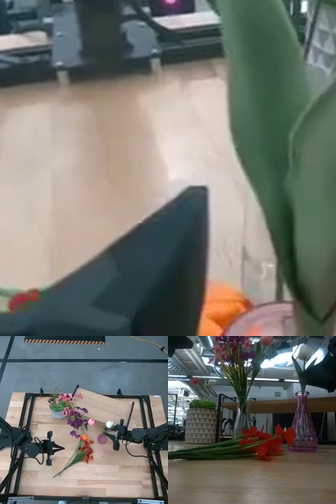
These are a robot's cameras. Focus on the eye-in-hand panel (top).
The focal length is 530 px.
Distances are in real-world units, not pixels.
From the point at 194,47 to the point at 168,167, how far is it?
238 mm

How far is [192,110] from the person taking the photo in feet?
1.753

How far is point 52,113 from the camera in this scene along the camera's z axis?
1.817ft

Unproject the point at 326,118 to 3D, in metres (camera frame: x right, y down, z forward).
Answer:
(0.027, -0.008, 0.085)

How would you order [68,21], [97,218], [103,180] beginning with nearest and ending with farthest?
[97,218]
[103,180]
[68,21]

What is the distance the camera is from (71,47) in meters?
0.639

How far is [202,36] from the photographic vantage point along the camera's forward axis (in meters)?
0.667

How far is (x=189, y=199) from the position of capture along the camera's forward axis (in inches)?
3.76

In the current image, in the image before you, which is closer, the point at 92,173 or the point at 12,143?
the point at 92,173

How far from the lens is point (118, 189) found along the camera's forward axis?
0.434 metres

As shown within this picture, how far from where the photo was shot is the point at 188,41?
0.651m

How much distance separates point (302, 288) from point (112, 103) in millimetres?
472

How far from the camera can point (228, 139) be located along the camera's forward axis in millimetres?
481

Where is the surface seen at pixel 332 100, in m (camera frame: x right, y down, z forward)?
(0.027, -0.011, 0.083)

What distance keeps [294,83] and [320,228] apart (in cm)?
2.8

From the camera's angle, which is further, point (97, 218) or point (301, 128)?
point (97, 218)

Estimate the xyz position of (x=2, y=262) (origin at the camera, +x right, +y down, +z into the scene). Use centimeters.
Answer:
(-11.0, 6.3, 37.9)

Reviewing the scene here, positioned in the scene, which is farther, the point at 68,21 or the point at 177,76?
the point at 68,21

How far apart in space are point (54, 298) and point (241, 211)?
338 mm

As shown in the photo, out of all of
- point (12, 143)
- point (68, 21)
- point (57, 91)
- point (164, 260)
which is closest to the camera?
point (164, 260)

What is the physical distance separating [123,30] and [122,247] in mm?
574

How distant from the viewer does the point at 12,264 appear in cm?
37.6
